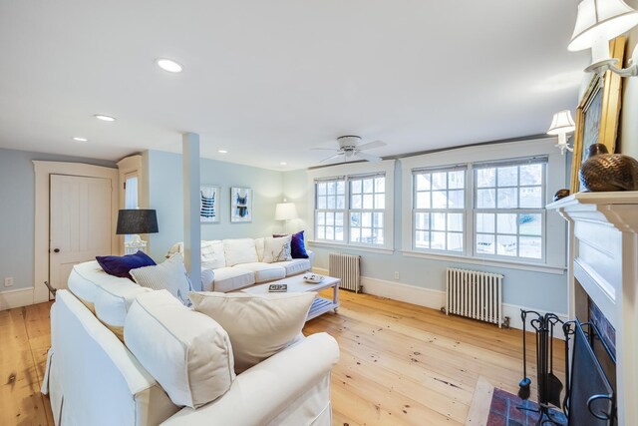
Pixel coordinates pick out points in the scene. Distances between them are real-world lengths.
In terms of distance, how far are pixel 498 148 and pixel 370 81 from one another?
2.33 metres

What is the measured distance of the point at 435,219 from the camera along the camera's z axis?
155 inches

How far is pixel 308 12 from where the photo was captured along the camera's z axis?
1.20 m

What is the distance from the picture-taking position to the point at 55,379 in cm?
188

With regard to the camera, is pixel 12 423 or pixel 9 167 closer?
pixel 12 423

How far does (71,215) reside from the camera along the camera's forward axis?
4137 millimetres

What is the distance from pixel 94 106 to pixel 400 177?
3677 mm

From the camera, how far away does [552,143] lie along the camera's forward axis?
2938 millimetres

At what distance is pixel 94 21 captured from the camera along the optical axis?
1.26 meters

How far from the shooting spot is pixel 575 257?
187cm

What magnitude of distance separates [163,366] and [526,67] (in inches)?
93.7

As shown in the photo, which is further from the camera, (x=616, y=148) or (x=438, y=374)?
(x=438, y=374)

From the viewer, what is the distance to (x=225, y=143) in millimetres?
3545

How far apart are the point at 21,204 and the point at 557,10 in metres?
5.80

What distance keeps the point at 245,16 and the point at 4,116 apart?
2793 millimetres

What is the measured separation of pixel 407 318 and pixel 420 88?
2755 mm

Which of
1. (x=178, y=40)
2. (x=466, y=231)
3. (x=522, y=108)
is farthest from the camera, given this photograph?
(x=466, y=231)

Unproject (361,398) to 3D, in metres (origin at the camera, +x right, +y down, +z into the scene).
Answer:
(0.32, 1.38, 2.04)

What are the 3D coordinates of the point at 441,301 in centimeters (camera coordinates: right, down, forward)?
(168, 122, 377)

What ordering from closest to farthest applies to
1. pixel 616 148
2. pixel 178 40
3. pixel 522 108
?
pixel 616 148 < pixel 178 40 < pixel 522 108

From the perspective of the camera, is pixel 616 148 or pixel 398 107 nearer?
pixel 616 148

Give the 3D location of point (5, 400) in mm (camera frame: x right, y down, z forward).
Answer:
(-2255, 1348, 1973)

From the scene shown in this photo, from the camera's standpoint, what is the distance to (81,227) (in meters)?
4.23
